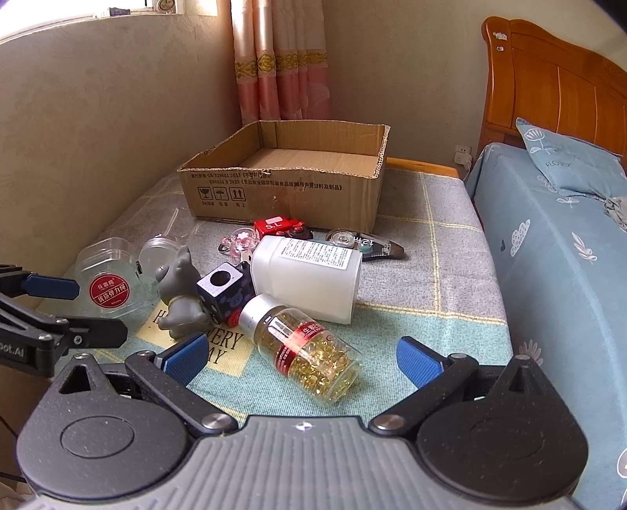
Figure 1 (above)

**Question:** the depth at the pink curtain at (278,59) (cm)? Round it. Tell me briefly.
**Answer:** The camera is 67cm from the pink curtain at (278,59).

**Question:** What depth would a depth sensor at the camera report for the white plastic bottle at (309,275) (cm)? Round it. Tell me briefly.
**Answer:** 22cm from the camera.

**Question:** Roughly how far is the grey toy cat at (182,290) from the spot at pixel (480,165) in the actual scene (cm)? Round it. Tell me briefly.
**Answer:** My estimate is 129cm.

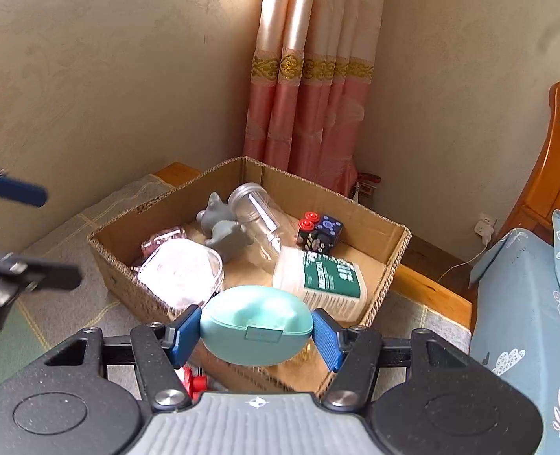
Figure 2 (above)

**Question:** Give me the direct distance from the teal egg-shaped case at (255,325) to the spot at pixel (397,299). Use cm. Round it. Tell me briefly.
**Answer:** Estimated: 28cm.

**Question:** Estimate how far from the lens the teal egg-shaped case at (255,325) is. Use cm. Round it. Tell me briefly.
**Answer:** I'd estimate 12cm.

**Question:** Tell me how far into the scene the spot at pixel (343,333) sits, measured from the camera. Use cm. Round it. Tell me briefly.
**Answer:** The spot at pixel (343,333) sits about 10cm away.

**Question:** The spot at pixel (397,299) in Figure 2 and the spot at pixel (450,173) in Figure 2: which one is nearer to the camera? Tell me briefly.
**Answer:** It looks like the spot at pixel (397,299) in Figure 2 is nearer.

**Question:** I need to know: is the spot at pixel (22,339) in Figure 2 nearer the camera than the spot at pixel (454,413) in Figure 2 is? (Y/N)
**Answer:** N

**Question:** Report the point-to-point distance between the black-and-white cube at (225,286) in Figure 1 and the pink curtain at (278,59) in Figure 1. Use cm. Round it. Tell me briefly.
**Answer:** approx 75cm

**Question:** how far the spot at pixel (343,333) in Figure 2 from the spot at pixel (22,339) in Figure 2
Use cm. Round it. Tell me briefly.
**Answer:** 33cm

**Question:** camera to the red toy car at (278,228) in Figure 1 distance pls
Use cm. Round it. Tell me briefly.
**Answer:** It's roughly 31cm from the lens.

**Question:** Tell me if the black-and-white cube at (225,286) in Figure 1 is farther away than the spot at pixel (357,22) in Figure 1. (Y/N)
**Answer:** N

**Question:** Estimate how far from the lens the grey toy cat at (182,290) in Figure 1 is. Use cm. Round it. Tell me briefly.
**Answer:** About 24cm from the camera.

